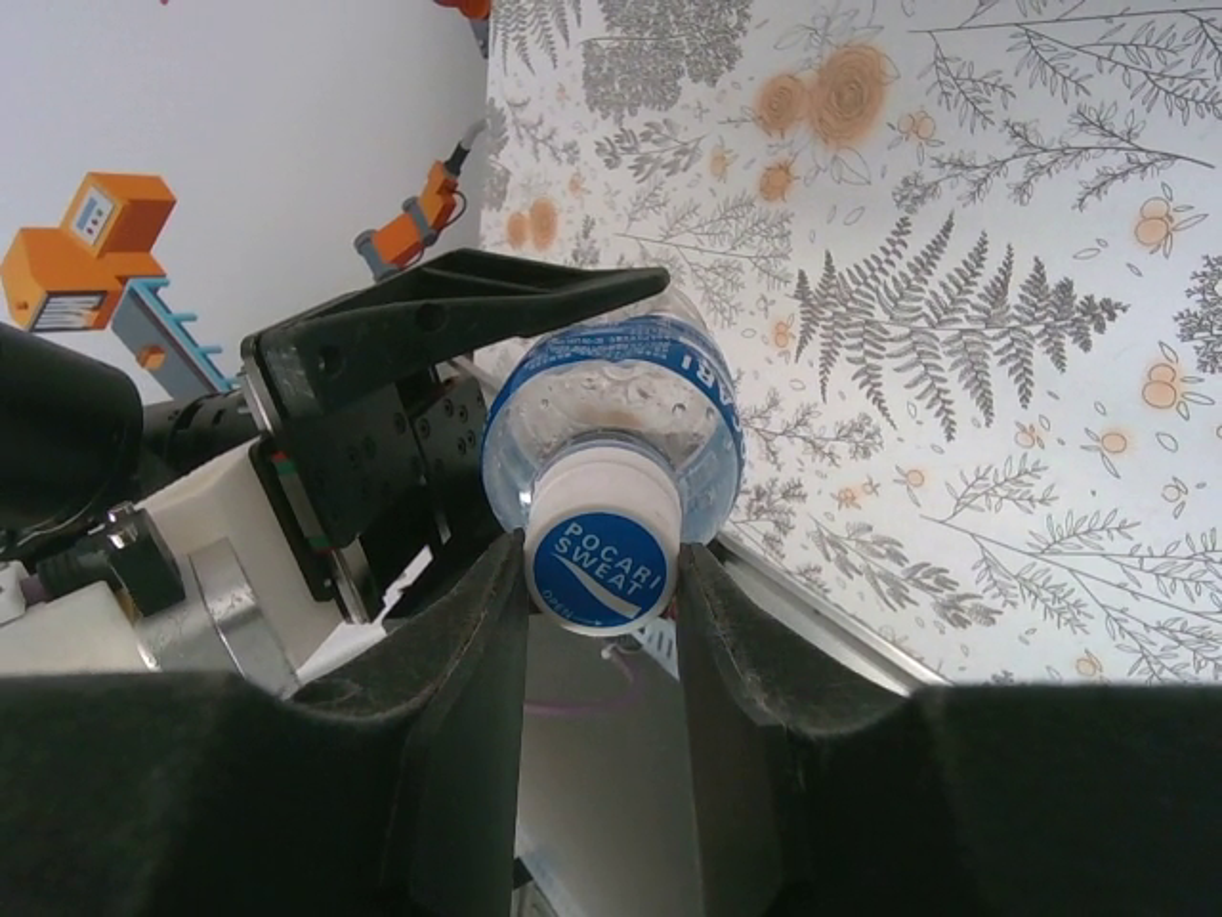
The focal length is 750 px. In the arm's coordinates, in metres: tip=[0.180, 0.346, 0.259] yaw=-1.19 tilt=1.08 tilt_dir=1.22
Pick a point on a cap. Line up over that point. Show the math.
Cap: at (602, 551)
Where the gripper would land: (1124, 418)
Gap right in the image ≈ 0.011 m, after correcting for the viewing angle (in raw pixels, the point is left of the landing spot)
Gap up in the image ≈ 0.005 m, after correcting for the viewing angle (in raw pixels, the point is below the landing spot)
Image right, in the arm's axes = (cos(yaw), sin(yaw)) = (cos(-1.19), sin(-1.19)) = (0.372, -0.928)
Image up, in the arm's axes = (-sin(yaw), cos(yaw)) = (0.928, 0.372)
Move = gap right * image right + gap up * image up = 0.011 * (0.372, -0.928) + 0.005 * (0.928, 0.372) = (0.009, -0.008) m
Goal = tip + move = (0.180, 0.346) + (0.009, -0.008) = (0.189, 0.338) m
Distance to move = sqrt(0.009^2 + (-0.008)^2) = 0.012 m
Lined up to begin with (within 0.02 m)? 0.012 < 0.02, so yes
